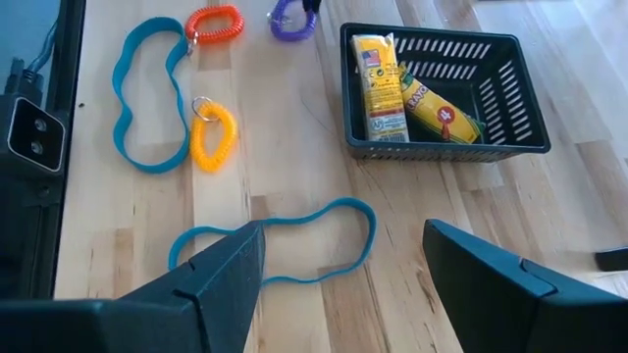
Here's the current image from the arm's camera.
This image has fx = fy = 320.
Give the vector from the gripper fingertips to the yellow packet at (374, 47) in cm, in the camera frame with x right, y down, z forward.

(3.2, -12.0, 14.0)

